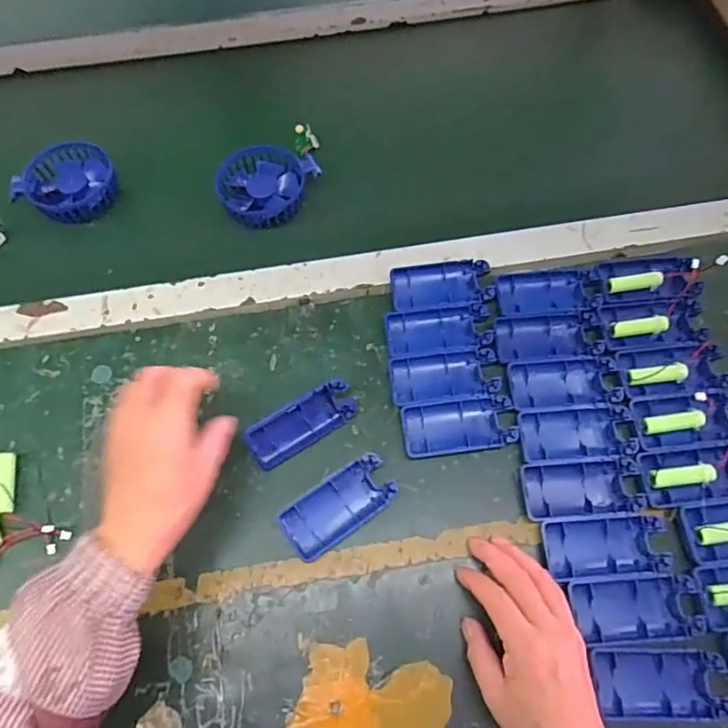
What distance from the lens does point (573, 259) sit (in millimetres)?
543

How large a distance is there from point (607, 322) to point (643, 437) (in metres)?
0.106

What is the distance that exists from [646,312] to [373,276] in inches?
9.88

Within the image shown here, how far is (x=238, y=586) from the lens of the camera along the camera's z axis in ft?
1.431

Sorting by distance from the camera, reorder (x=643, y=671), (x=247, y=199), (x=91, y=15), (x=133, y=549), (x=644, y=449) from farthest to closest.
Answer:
1. (x=91, y=15)
2. (x=247, y=199)
3. (x=644, y=449)
4. (x=643, y=671)
5. (x=133, y=549)

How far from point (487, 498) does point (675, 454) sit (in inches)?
6.16

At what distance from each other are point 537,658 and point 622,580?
105mm

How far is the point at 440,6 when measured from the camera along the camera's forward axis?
0.718 metres

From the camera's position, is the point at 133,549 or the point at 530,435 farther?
the point at 530,435

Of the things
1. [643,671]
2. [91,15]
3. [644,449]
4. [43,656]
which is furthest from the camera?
[91,15]

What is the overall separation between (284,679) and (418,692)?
0.321ft

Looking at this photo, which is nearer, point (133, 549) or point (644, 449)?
point (133, 549)

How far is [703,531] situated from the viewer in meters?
0.433

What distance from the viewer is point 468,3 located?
71.8cm

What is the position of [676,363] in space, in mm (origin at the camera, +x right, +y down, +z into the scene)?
(270, 0, 486)

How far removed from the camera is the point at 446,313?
520 millimetres

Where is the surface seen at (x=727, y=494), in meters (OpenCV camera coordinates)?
(0.289, 0.104, 0.447)

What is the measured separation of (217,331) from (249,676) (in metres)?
0.287

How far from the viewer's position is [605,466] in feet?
1.525

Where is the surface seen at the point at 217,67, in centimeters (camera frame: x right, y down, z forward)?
(-18.8, -38.3, 72.4)

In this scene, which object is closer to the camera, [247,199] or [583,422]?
[583,422]

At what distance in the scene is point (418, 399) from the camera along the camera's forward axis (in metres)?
0.483

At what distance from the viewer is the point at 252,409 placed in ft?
1.627
